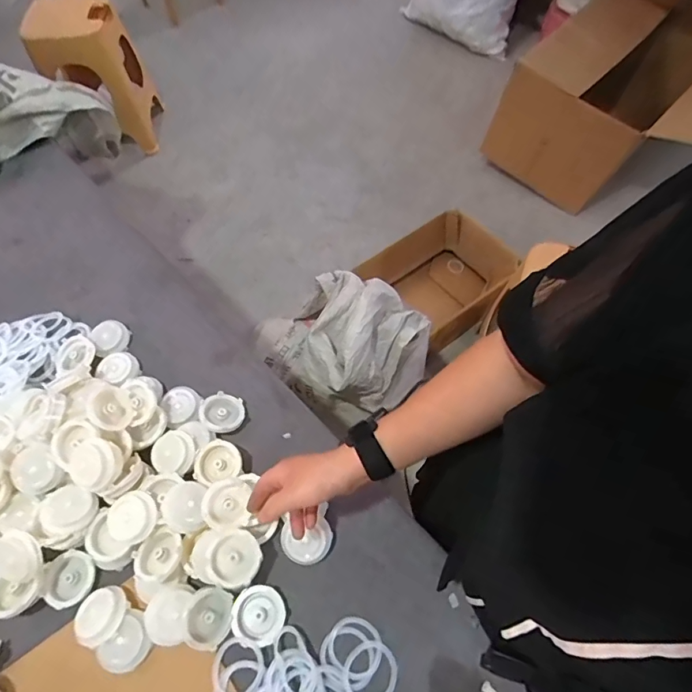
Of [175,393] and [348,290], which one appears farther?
[348,290]

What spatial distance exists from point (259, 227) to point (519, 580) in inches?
66.40

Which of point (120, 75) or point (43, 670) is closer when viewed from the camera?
point (43, 670)

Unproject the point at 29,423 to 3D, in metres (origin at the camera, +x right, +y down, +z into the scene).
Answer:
(-0.412, 0.101, 0.583)

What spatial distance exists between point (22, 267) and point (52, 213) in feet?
0.364

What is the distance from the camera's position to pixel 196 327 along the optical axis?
0.697m

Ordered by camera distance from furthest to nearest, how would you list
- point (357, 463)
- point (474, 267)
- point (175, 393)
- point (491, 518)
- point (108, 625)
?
point (474, 267) → point (175, 393) → point (108, 625) → point (357, 463) → point (491, 518)

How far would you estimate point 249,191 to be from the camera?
1.840 metres

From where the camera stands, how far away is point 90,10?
1673 millimetres

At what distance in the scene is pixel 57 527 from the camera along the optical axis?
509 millimetres

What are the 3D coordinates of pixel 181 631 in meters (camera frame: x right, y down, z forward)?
(-0.175, 0.304, 0.477)

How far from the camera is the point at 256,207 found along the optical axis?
1.830 metres

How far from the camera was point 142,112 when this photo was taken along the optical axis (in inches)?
76.68

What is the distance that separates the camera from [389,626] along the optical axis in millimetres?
507

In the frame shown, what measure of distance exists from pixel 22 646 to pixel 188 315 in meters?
0.454

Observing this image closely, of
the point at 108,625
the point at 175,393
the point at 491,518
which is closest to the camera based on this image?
the point at 491,518

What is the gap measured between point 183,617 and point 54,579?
18.5 cm

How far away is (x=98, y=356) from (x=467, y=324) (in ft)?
3.610

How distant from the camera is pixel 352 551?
1.762 ft

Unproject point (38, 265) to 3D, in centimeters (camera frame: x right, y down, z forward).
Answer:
(-52.8, -13.8, 77.0)

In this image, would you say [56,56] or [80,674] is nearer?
[80,674]

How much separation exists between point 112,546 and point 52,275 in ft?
1.582

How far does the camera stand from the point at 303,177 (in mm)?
1995
